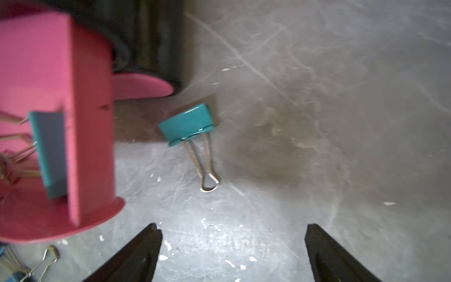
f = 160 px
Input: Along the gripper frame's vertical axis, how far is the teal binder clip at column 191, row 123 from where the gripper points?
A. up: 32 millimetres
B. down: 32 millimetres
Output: A.
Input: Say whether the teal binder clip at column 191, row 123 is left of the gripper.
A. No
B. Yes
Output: B.
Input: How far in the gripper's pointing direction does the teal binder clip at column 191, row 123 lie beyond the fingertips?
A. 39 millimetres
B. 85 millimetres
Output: B.
